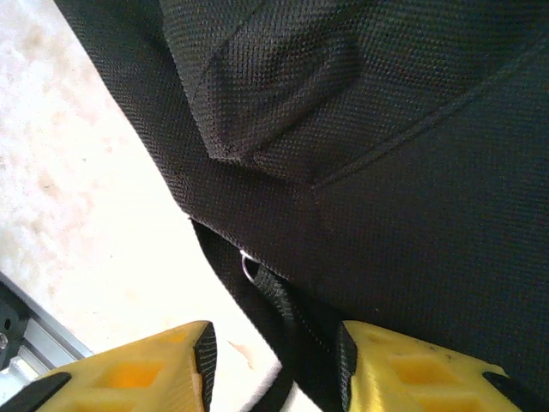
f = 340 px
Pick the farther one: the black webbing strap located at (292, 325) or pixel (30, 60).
pixel (30, 60)
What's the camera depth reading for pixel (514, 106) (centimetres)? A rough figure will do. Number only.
8
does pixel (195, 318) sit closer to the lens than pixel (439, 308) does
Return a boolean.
False
